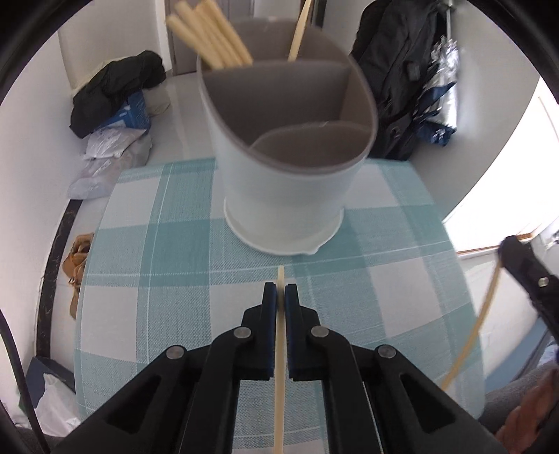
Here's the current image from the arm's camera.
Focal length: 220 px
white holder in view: yes
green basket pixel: can't see any green basket
